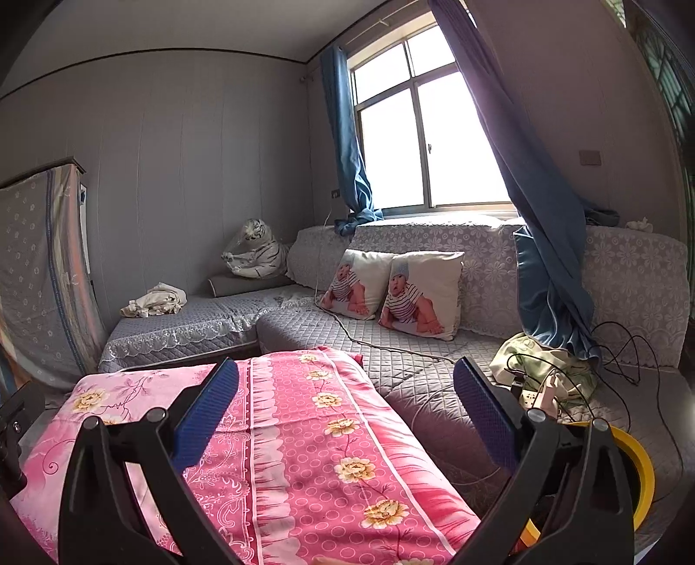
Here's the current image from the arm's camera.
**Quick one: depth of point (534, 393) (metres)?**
Approximately 0.51 m.

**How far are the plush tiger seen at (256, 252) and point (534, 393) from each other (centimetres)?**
That's roughly 218 cm.

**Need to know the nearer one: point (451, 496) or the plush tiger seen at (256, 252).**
Going with point (451, 496).

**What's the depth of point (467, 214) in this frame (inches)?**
The depth is 57 in.

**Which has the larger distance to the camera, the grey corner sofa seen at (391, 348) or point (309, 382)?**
That's the grey corner sofa seen at (391, 348).

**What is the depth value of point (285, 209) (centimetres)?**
I'd estimate 257 cm.

